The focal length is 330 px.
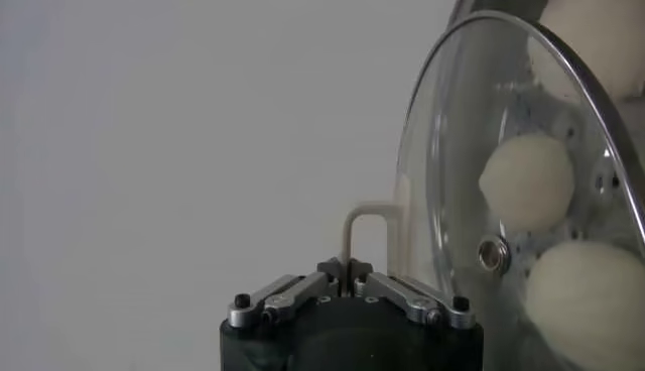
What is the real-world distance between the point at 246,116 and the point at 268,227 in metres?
0.16

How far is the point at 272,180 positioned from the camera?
48.0 cm

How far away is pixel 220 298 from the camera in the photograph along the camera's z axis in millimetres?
480

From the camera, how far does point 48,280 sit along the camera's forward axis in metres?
0.48

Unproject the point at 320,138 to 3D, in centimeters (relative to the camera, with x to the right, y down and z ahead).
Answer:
(-0.5, -7.0, 48.5)

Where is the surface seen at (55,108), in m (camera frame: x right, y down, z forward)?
(-0.394, -0.115, 0.481)

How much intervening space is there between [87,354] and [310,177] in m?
0.42

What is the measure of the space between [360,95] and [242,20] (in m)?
0.20

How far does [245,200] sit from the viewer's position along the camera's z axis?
0.48 metres

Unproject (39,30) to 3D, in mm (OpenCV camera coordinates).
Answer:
(-416, -228, 480)

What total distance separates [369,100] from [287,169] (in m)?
0.16

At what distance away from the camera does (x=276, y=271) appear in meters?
0.48

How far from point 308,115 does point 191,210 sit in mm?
219

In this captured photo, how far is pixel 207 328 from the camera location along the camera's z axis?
48.2 cm

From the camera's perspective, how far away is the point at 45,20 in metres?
0.48

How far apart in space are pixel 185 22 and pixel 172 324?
44.1 cm

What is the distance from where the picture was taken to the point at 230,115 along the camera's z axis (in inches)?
18.92

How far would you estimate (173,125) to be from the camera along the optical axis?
0.48m
